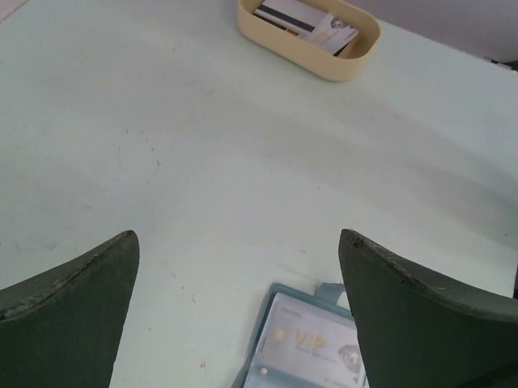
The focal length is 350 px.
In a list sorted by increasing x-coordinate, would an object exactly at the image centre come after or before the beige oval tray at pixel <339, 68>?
Before.
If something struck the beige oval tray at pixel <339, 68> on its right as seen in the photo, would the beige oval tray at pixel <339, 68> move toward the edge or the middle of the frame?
The middle.
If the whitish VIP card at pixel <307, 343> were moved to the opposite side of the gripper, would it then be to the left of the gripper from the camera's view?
Yes.
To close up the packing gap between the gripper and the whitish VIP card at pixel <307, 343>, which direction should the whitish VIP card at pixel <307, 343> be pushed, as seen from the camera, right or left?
Left.
